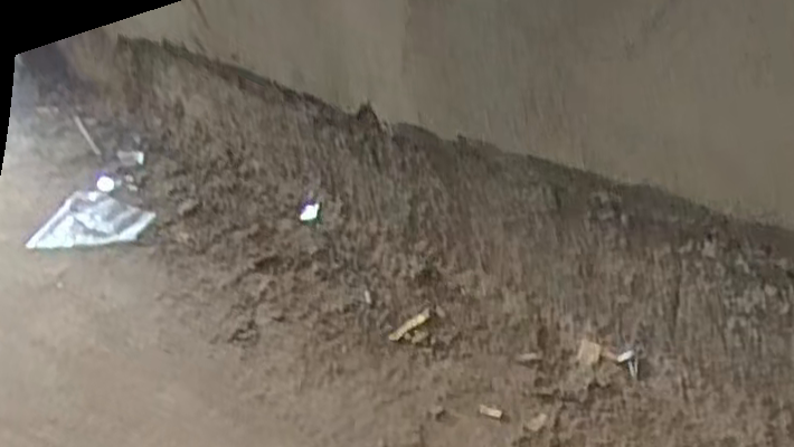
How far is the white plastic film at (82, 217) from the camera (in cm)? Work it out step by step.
Endpoints: (38, 229), (153, 221)
True size: about 22.1 cm
Size in the image = sqrt((153 - 38)^2 + (229 - 221)^2) = 115 px
Focal length: about 800 px
Depth = focal length * true size / size in the image = 800 * 22.1 / 115 = 153.7 cm
